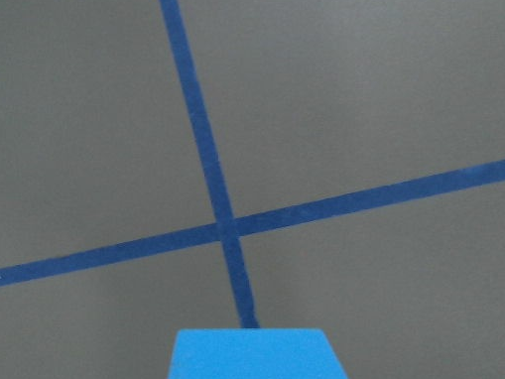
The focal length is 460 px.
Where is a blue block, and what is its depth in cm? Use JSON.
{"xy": [226, 370], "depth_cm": 12.6}
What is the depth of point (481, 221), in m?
0.23
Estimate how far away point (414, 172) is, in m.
0.24
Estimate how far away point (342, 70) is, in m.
0.25
